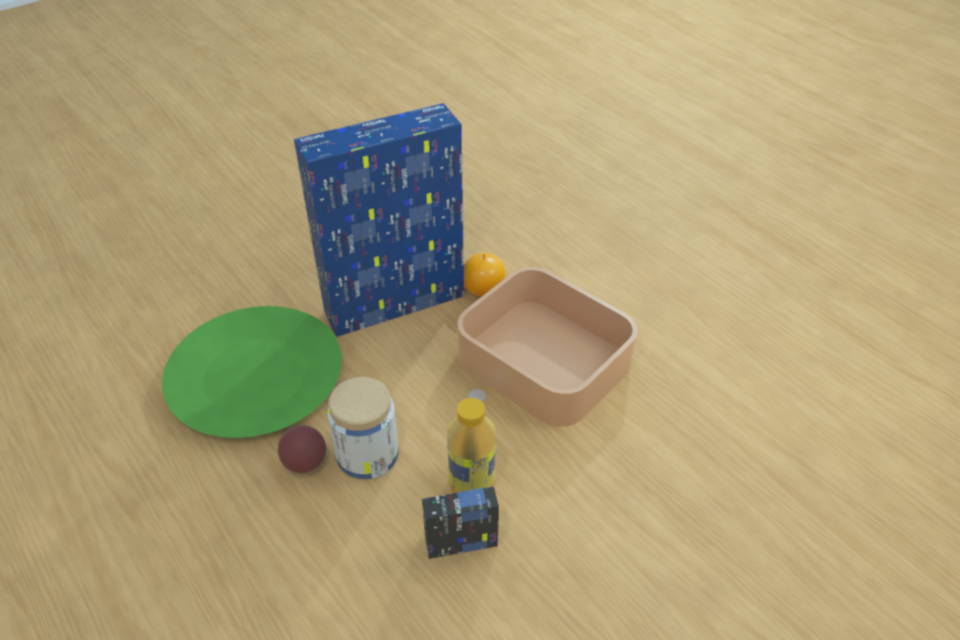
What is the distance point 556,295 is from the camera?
118.7 centimetres

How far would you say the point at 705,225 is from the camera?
4.445ft

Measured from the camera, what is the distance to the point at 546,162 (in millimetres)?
1478

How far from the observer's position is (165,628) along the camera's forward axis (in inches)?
34.59

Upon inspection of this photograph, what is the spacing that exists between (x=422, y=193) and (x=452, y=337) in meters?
0.214

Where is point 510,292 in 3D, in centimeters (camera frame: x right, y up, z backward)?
(4.3, 3.8, -118.7)

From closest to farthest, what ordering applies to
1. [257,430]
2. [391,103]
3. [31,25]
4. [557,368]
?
1. [257,430]
2. [557,368]
3. [391,103]
4. [31,25]

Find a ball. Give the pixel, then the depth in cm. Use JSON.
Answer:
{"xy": [302, 449], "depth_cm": 97.9}

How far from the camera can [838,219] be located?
1367mm

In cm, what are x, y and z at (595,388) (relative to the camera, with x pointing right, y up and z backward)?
(14.4, -8.5, -105.8)

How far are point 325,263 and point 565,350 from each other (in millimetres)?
342

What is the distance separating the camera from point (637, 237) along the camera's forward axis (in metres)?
1.333

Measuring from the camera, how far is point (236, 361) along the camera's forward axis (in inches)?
44.82

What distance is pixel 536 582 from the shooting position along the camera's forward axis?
3.006 feet

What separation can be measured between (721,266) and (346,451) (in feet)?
2.129

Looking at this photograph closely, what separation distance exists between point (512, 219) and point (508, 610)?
0.664 m

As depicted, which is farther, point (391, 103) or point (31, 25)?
point (31, 25)

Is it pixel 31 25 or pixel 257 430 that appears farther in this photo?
pixel 31 25

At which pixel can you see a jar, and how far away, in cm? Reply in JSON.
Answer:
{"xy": [363, 427], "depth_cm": 93.9}
